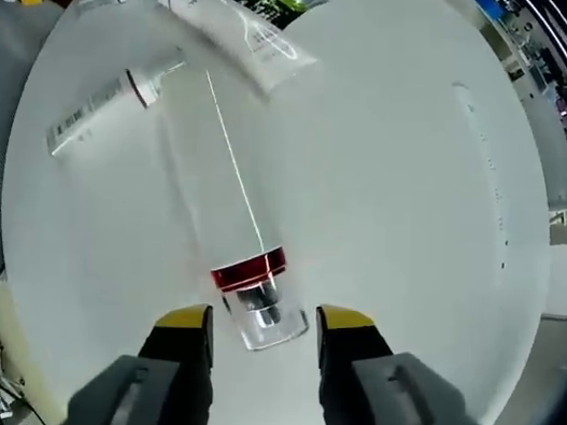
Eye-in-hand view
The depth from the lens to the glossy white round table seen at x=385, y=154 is 166 millimetres.
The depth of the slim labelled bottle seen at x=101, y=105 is 98 millimetres.
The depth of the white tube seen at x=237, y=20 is 131 millimetres.
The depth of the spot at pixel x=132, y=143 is 127 millimetres.
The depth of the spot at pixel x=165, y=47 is 138 millimetres.
